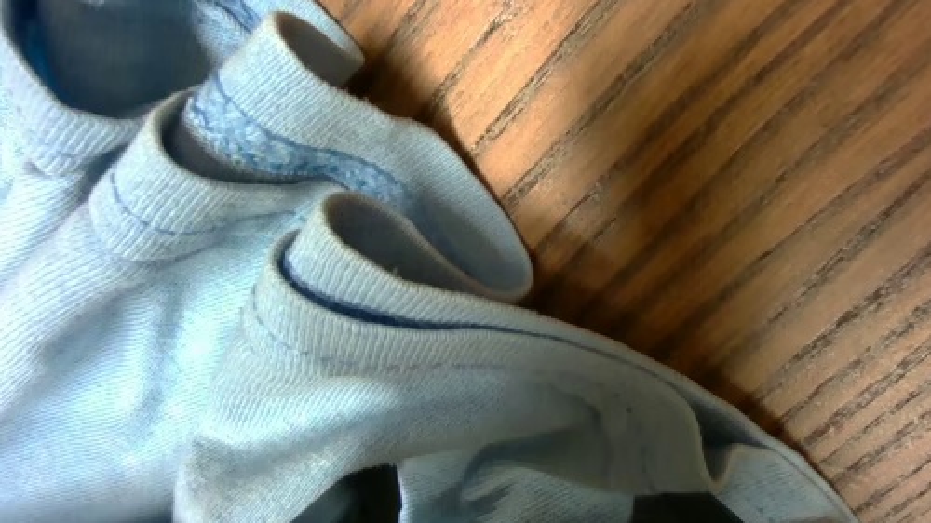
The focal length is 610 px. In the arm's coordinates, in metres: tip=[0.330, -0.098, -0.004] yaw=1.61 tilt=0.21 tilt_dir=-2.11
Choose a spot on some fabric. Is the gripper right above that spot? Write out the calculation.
Fabric: at (229, 268)
Going straight down, the gripper lands at: (514, 491)
Offset right in the image ≈ -0.044 m
Offset up in the image ≈ 0.035 m
Image right, in the arm's axes = (cos(yaw), sin(yaw)) = (cos(1.61), sin(1.61)) = (-0.039, 0.999)
Image up, in the arm's axes = (-sin(yaw), cos(yaw)) = (-0.999, -0.039)
Move = offset right × image right + offset up × image up = -0.044 × (-0.039, 0.999) + 0.035 × (-0.999, -0.039) = (-0.033, -0.045) m
Target = tip + move = (0.330, -0.098) + (-0.033, -0.045) = (0.297, -0.143) m
Distance to move = √((-0.033)² + (-0.045)²) = 0.056 m
Lined up (within 0.02 m)? 0.056 ≥ 0.02, so no
